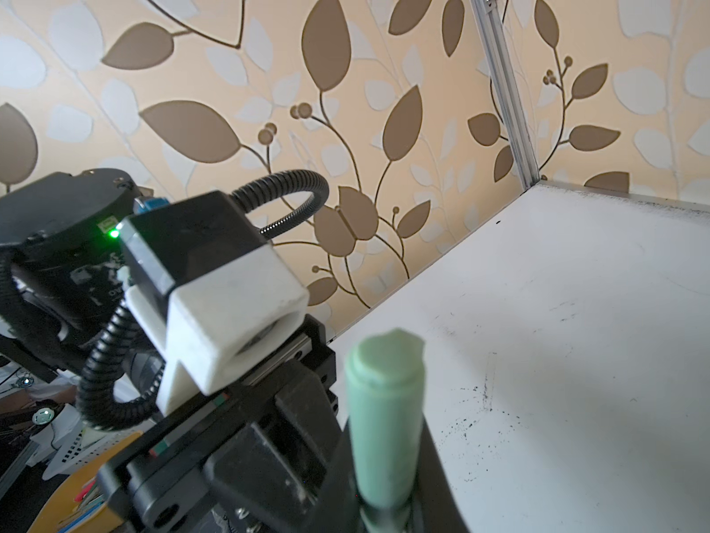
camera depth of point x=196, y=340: 8.2 centimeters
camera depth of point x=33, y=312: 17.4 centimeters
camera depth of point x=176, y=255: 8.8 centimeters
